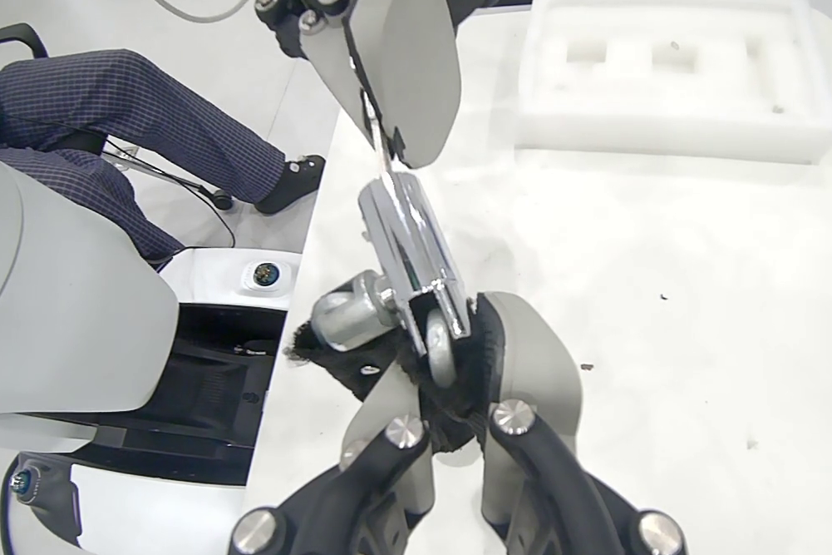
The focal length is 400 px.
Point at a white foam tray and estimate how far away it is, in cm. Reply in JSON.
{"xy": [637, 69], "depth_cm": 39.1}
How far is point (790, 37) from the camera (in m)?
0.374
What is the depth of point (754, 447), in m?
0.294
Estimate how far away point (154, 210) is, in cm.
135.2
